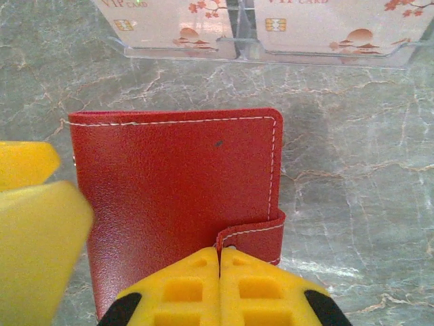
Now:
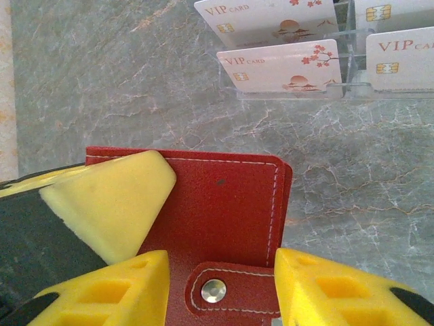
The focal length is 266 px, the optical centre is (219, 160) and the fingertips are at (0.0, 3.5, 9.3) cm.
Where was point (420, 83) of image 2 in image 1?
[306, 45]
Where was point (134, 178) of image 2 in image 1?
out of view
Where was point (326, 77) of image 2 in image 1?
[217, 32]
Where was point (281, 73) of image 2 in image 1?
[169, 24]
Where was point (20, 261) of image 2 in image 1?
out of view
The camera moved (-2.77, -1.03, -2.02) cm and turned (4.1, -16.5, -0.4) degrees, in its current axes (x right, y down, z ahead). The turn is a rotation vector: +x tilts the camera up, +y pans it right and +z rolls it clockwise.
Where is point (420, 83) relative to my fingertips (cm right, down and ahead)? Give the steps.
In image 1: (306, 45)
Lens distortion: small
Corrected for the turn = (306, 45) rotated by (-4.1, 16.5, 0.4) degrees = (399, 53)
Disparity in y = 53 - 83 = -30 px
Pixels from centre = 53 - 160 = -107 px
Depth = (focal length · move down - pixels from centre · move ahead) / disparity = (266 · (-1.03) - (-107) · (-2.02)) / (-30) = (-273.98 - 216.14) / (-30) = -490.12 / (-30) = 16.3 cm
Right of the camera = (x - centre x) · depth / focal length = (420 - 219) · 16.3 / 266 = 12.3 cm
Down from the camera = (y - centre y) · depth / focal length = (83 - 160) · 16.3 / 266 = -4.7 cm
From the fingertips = (right, down, depth) - fingertips = (12.3, -4.7, 16.3) - (0.0, 3.5, 9.3) = (12.3, -8.2, 7.0) cm
Would closing now pinch that exact spot? no
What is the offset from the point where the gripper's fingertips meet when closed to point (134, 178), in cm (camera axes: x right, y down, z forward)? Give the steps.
In image 1: out of view, so can't triangulate
Depth by eye ≈ 9.2 cm
Right of the camera = (x - centre x) · depth / focal length = (134 - 219) · 9.2 / 266 = -2.9 cm
Down from the camera = (y - centre y) · depth / focal length = (178 - 160) · 9.2 / 266 = 0.6 cm
From the fingertips = (right, down, depth) - fingertips = (-2.9, 0.6, 9.2) - (0.0, 3.5, 9.3) = (-2.9, -2.9, -0.1) cm
Would closing now pinch that exact spot? no
